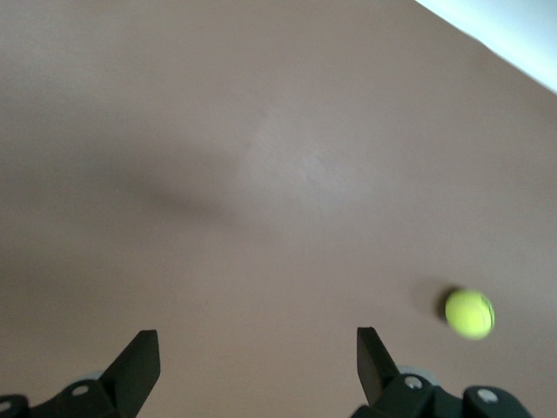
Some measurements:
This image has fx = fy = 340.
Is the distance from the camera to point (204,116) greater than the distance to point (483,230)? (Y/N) N.
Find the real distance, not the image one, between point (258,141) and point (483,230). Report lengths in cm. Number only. 38.0
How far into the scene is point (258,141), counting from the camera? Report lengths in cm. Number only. 46.3
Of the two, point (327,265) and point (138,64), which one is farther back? point (327,265)
